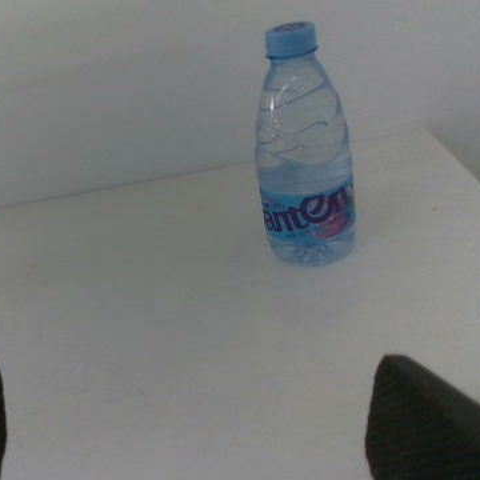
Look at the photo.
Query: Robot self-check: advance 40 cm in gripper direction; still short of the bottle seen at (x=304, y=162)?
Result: No.
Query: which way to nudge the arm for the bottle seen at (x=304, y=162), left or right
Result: Right.
